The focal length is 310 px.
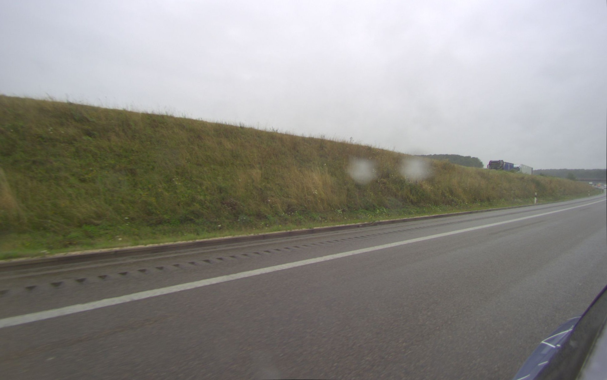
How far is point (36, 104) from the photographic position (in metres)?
12.7

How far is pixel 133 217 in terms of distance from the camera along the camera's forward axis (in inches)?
401

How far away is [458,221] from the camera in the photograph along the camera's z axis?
538 inches

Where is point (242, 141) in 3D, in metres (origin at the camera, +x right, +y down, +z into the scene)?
(-3.30, -2.50, 18.00)

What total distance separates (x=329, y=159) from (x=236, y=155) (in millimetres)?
7016

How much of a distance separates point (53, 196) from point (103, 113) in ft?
20.3

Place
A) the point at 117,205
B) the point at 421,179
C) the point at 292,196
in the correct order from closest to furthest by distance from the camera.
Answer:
the point at 117,205
the point at 292,196
the point at 421,179

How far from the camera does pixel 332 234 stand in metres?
9.77

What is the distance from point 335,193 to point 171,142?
877cm

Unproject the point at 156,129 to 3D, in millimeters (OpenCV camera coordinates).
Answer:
(-6921, -2646, 15224)

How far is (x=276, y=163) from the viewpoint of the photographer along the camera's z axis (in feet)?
57.4

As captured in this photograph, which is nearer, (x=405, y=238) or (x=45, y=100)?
(x=405, y=238)

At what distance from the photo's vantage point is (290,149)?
20106 millimetres

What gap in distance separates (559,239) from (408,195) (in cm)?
1193

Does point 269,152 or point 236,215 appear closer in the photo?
point 236,215

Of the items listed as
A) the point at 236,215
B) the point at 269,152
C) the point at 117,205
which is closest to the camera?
the point at 117,205

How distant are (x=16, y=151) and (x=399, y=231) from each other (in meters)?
13.0

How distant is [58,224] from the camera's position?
8.88 m

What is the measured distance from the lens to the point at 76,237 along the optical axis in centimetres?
861

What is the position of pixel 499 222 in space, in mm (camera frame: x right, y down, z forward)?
(8680, 1508, 13641)

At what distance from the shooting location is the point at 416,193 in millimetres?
21924

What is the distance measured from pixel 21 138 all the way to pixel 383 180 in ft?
61.8

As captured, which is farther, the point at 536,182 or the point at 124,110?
the point at 536,182
